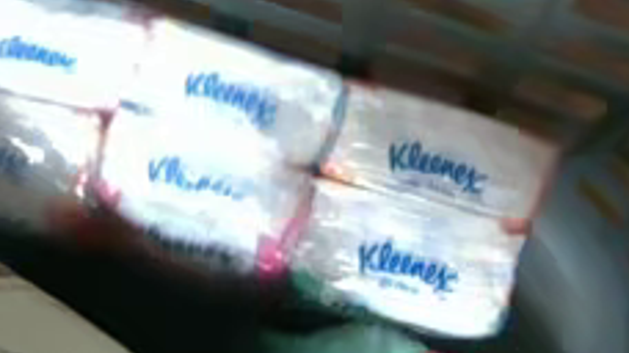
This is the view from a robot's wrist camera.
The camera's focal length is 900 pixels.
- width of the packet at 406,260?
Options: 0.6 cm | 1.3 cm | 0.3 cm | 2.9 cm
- 2.9 cm
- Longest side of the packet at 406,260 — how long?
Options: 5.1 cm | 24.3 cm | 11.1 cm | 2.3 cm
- 5.1 cm
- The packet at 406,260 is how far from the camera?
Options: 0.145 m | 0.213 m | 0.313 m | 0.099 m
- 0.213 m
